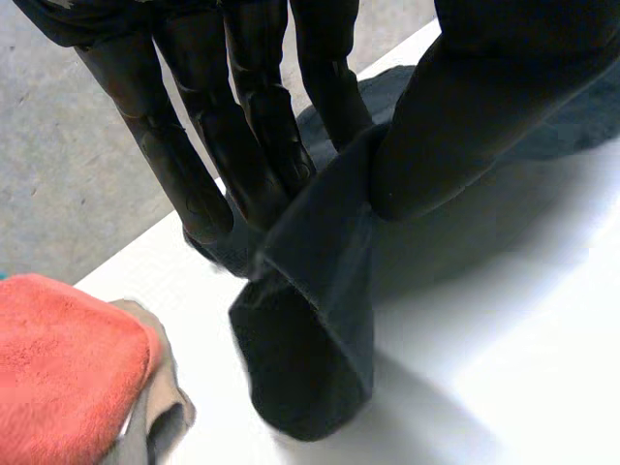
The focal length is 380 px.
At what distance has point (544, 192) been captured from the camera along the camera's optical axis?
0.273m

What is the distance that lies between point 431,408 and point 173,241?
44.9cm

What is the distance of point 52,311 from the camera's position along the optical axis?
318 mm

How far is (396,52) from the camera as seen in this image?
2.652 ft

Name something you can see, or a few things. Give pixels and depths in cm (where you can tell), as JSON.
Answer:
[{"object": "dark cloth", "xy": [311, 319]}, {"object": "beige cloth", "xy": [154, 407], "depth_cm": 26.3}]

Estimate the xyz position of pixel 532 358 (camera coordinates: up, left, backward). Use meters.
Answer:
(-0.065, -0.116, -0.198)

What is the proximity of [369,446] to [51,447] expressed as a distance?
192 millimetres

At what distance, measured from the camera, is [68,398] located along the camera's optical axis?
10.26 inches

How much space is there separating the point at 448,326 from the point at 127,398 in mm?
223

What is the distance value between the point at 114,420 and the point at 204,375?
0.224 feet

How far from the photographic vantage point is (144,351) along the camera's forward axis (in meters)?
0.286

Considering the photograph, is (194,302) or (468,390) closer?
(468,390)

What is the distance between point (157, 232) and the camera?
0.637 m

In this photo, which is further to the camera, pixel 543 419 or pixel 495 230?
pixel 495 230

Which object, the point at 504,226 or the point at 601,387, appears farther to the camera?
the point at 504,226

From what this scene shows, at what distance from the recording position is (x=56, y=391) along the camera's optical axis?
0.264 meters

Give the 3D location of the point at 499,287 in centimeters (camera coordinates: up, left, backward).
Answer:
(-3.2, -11.7, -23.5)

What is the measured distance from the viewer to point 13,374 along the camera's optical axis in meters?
0.271
